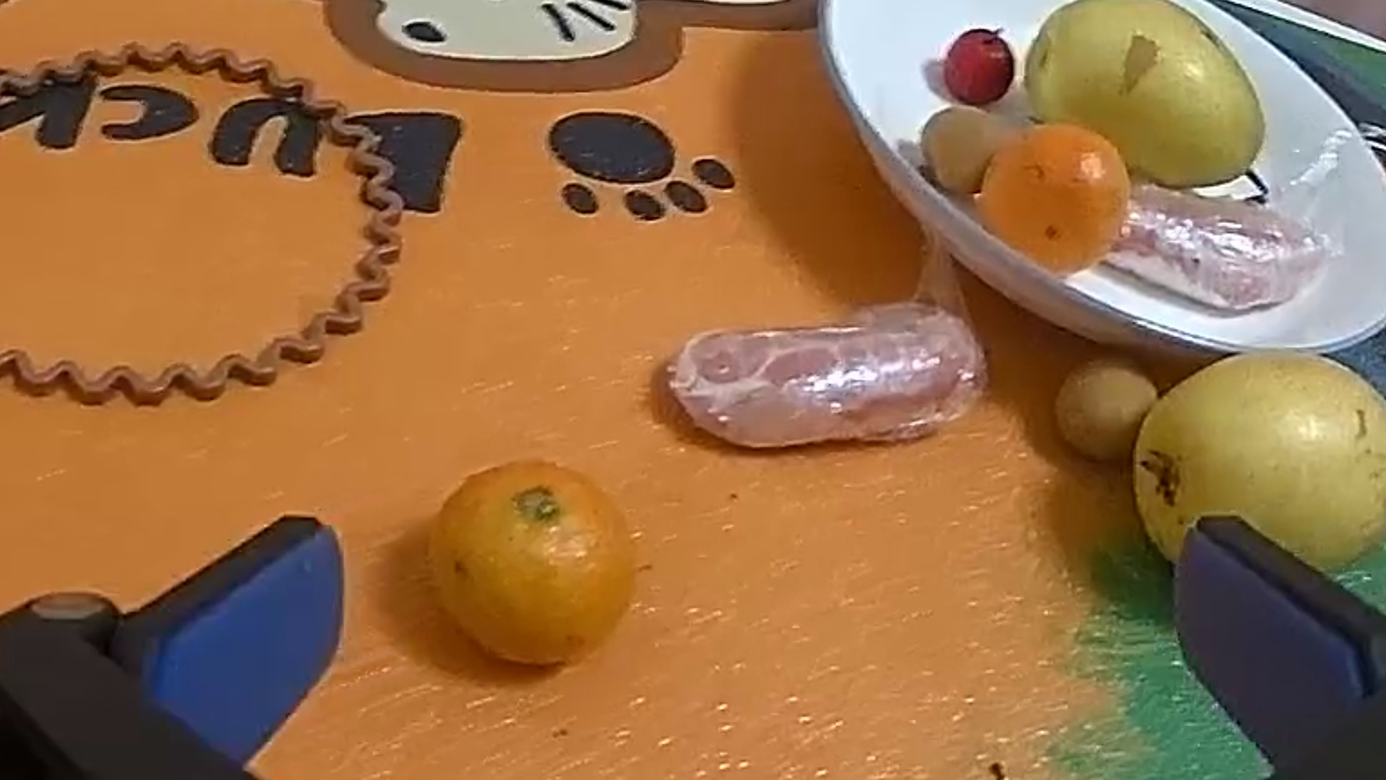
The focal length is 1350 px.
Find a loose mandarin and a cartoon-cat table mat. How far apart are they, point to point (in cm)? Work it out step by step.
Loose mandarin: at (532, 560), depth: about 23.9 cm
Cartoon-cat table mat: at (744, 722), depth: about 26.0 cm
Difference in the image plane: about 5.6 cm
Depth difference = 26.0 - 23.9 = 2.1 cm
Straight-line distance = sqrt(difference in the image plane^2 + depth difference^2) = sqrt(5.6^2 + 2.1^2) = 6.0 cm
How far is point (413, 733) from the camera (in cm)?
23.6
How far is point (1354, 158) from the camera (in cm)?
43.7
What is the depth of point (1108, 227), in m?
0.366
